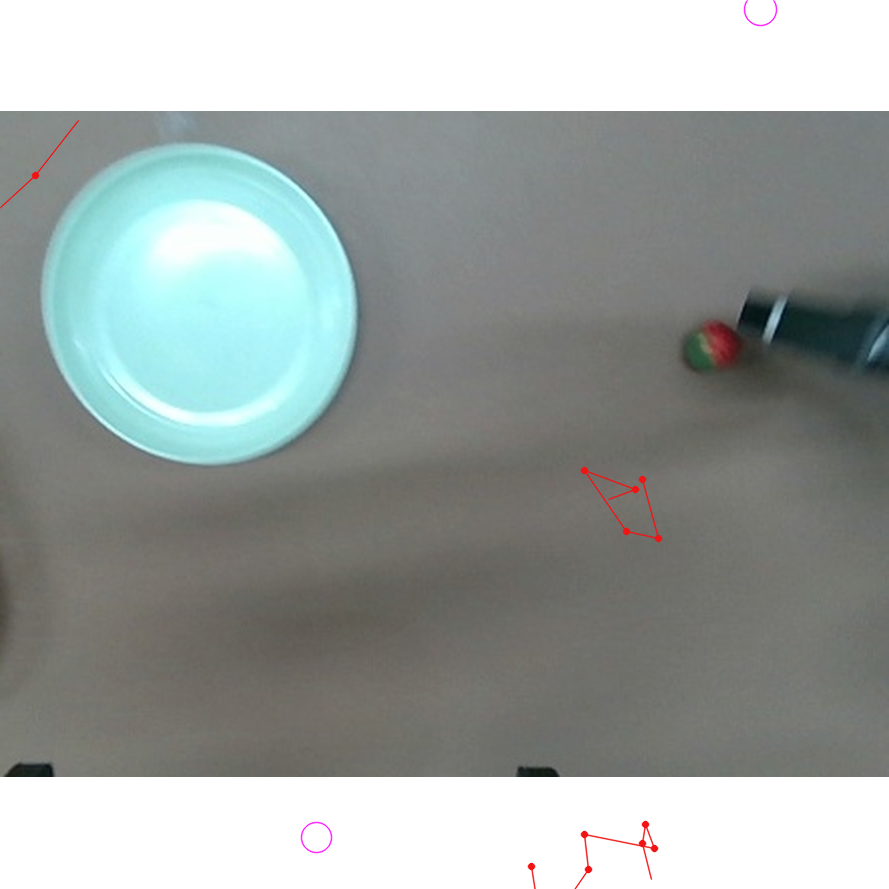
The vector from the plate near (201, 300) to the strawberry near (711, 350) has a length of 344 millimetres.
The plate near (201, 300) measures 206 millimetres across.
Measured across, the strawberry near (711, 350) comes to 40 millimetres.
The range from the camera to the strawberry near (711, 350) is 524 millimetres.
